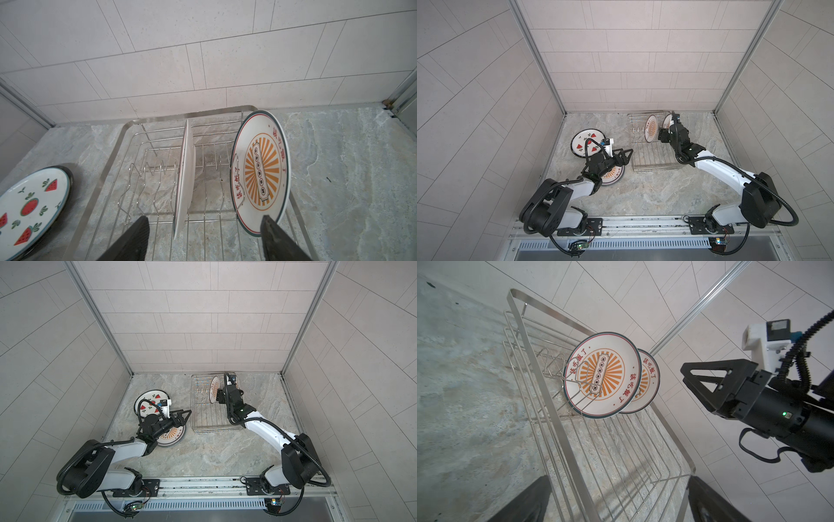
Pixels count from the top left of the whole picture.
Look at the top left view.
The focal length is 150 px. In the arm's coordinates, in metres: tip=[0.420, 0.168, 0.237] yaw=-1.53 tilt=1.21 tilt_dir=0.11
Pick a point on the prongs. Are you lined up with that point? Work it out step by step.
Prongs: at (147, 172)
Spot straight below the gripper: (222, 260)
Offset right in the picture ≈ -0.181 m
Offset up in the picture ≈ 0.180 m
Picture right, in the arm's axes = (cos(yaw), sin(yaw)) = (cos(-1.53), sin(-1.53)) = (0.041, -0.999)
Picture up, in the arm's axes = (-sin(yaw), cos(yaw)) = (0.999, 0.041)
Move = offset right * picture right + offset up * picture up = -0.181 * (0.041, -0.999) + 0.180 * (0.999, 0.041) = (0.172, 0.188) m
Target = tip + move = (0.420, 0.168) + (0.172, 0.188) = (0.592, 0.356) m
Length of the move = sqrt(0.172^2 + 0.188^2) = 0.255 m
Lined up (within 0.02 m)? 0.255 >= 0.02, so no
